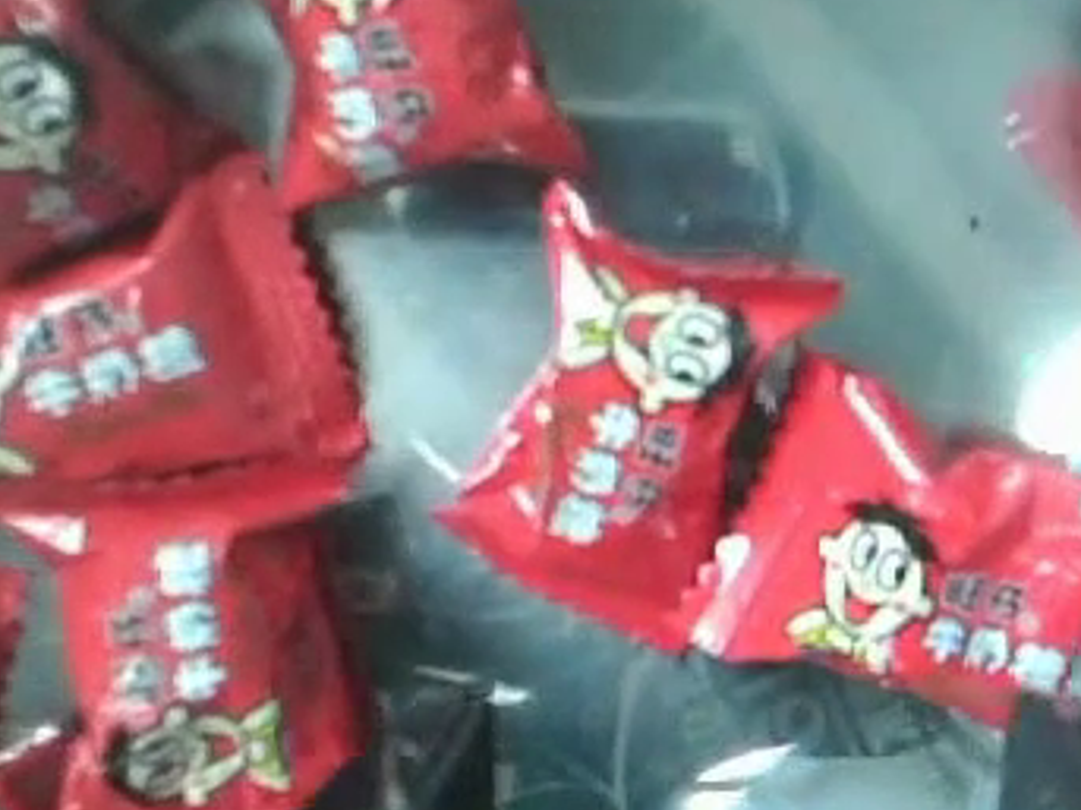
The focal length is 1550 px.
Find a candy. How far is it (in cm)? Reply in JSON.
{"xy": [597, 493], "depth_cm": 14.3}
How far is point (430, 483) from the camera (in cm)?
15.3
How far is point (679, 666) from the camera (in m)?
0.158
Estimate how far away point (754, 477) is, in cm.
14.9
